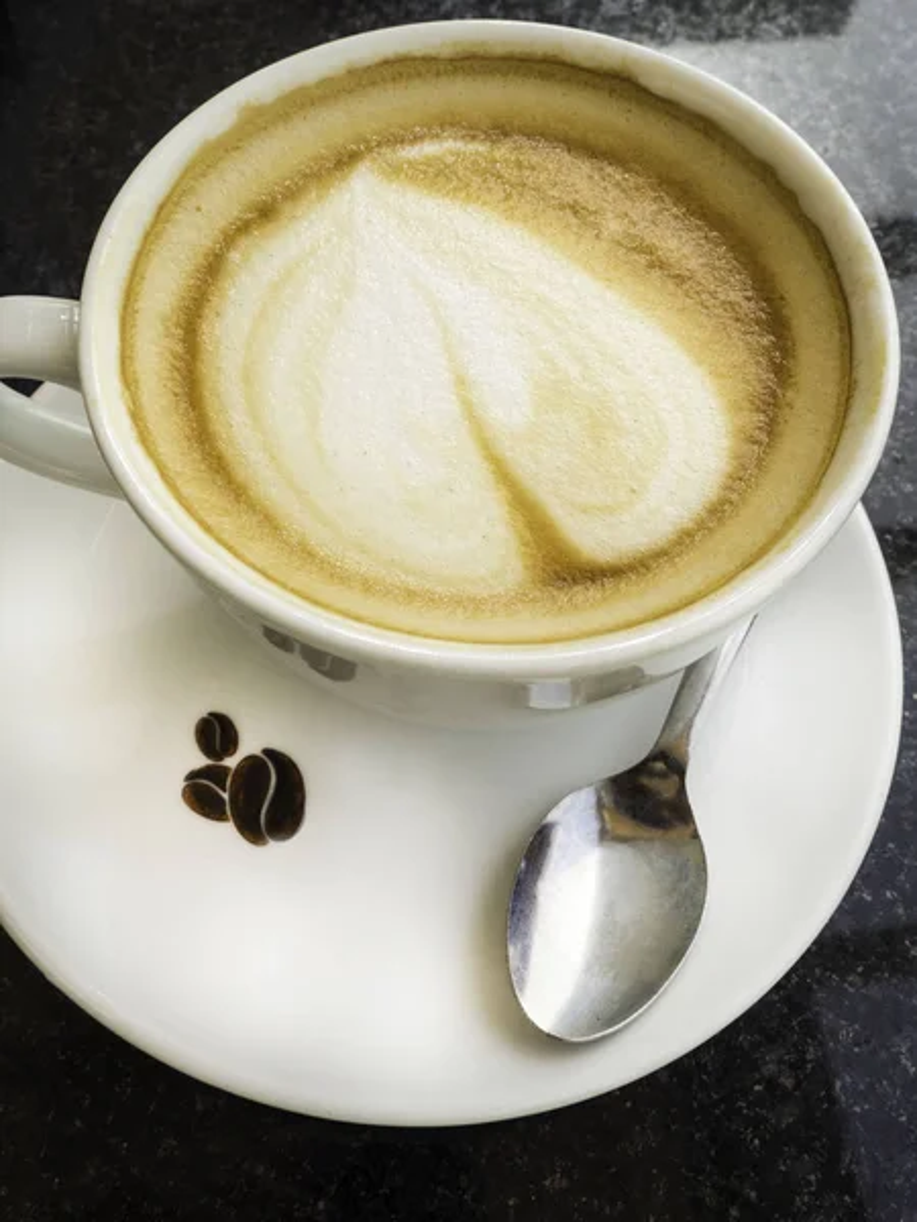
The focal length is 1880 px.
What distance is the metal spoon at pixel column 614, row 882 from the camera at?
10.1 inches

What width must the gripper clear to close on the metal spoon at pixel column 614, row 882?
1.0 inches

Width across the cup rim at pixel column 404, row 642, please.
3.9 inches

